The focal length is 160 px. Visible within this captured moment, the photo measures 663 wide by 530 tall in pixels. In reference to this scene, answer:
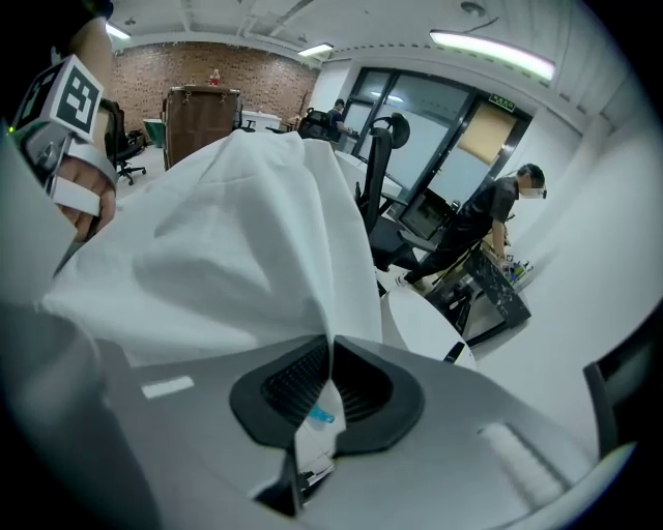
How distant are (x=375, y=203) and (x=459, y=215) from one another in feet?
2.890

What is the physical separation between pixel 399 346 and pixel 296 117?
506.5 centimetres

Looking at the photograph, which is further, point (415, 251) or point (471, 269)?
point (415, 251)

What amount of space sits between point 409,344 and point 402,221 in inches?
103.52

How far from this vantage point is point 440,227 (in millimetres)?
1335

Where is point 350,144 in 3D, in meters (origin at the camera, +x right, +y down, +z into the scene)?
(0.410, -2.648, 3.099)

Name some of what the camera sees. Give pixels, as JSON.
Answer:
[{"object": "green sign", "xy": [502, 102]}]

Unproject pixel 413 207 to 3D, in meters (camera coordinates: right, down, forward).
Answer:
(1.451, -0.928, 2.533)

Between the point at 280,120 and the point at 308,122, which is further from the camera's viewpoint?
the point at 280,120

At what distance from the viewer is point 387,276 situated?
5.133ft

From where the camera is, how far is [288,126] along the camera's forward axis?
8.755 ft

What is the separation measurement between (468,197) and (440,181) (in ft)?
1.641

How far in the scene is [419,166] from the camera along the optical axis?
85.07 inches

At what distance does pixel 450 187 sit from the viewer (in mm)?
1928

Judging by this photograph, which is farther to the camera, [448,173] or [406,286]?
[448,173]

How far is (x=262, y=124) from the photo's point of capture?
285.2cm

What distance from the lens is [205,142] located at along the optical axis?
2.229 ft

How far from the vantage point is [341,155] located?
2.545 metres
